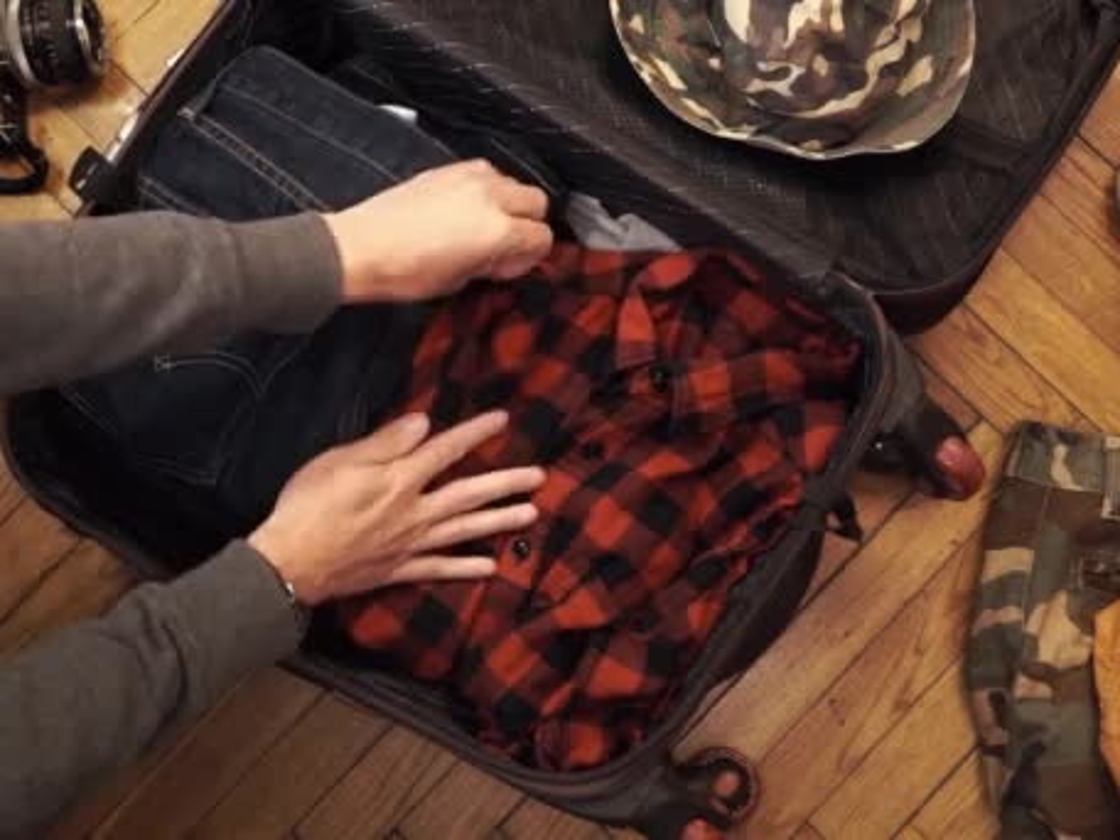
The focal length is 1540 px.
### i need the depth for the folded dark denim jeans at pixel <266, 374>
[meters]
roughly 1.003 meters

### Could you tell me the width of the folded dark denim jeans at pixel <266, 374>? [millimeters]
roughly 199 millimeters

